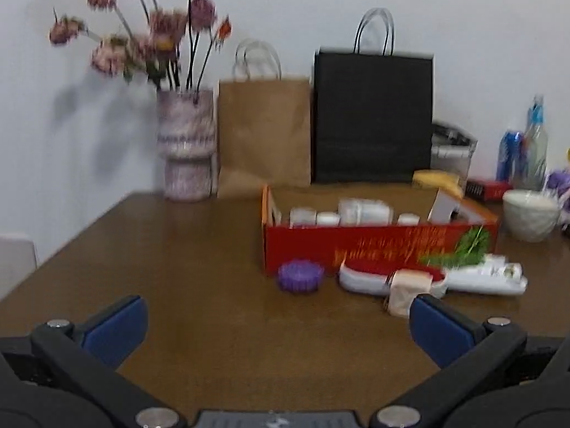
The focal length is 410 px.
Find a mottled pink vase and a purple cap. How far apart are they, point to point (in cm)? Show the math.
Mottled pink vase: at (188, 128), depth ≈ 84.4 cm
Purple cap: at (301, 275), depth ≈ 48.2 cm
Offset across the image ≈ 32.1 cm
Depth offset = 84.4 − 48.2 = 36.2 cm
Total distance = √(offset across the image² + depth offset²) = √(32.1² + 36.2²) = 48.4 cm
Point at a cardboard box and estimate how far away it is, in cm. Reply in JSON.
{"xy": [323, 245], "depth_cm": 51.9}
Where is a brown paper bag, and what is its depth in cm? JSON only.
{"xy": [264, 108], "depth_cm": 90.0}
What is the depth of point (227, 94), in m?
0.91
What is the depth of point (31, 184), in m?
1.00
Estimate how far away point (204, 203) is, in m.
0.87
